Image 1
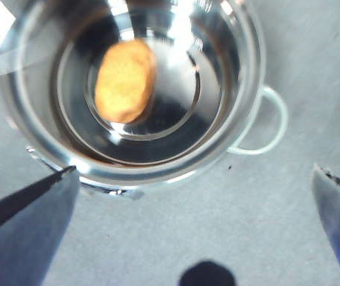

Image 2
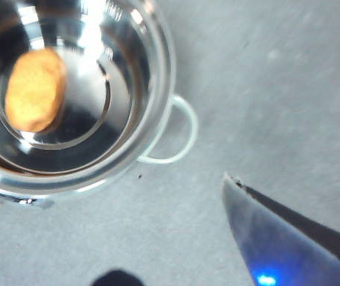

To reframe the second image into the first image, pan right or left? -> Left
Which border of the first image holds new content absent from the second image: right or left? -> Left
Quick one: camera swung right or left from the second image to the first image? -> Left
